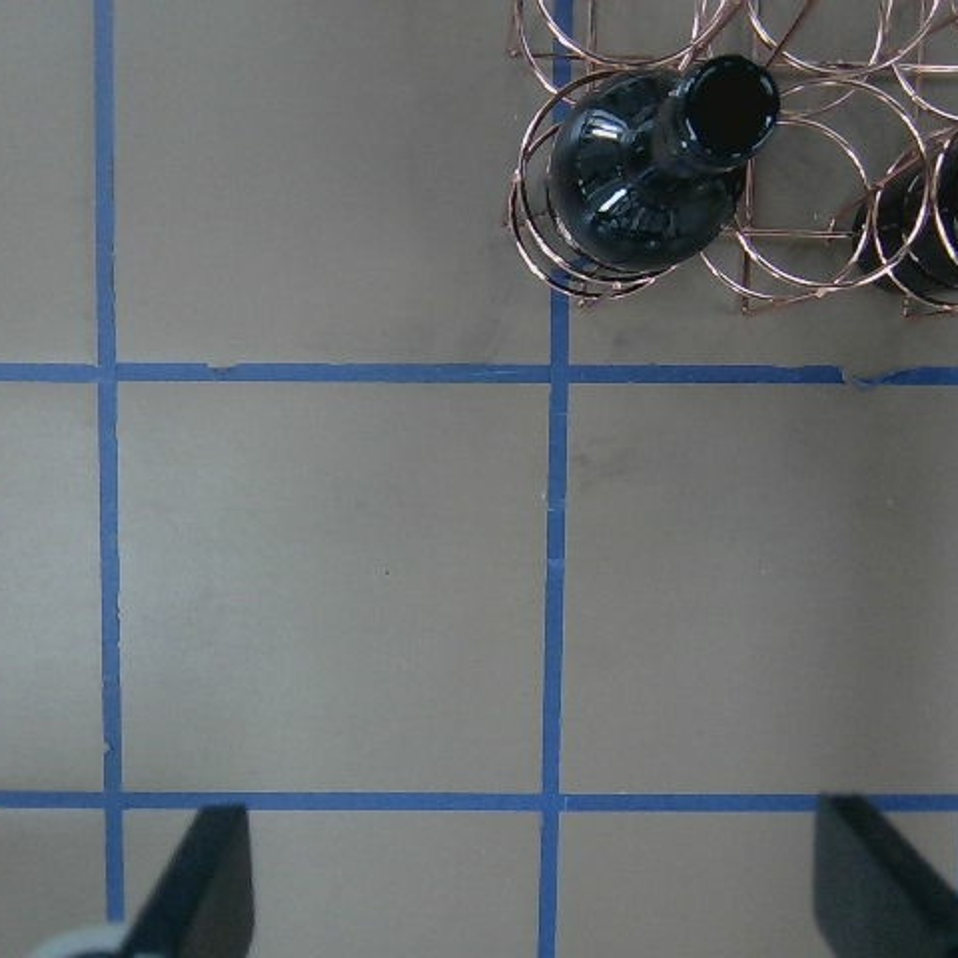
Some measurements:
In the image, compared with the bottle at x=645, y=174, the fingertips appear lower.
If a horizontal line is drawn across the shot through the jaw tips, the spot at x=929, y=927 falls below it.
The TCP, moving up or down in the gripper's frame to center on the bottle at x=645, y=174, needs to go 15 cm up.
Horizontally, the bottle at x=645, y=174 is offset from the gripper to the right.
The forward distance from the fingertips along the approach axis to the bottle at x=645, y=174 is 16 cm.
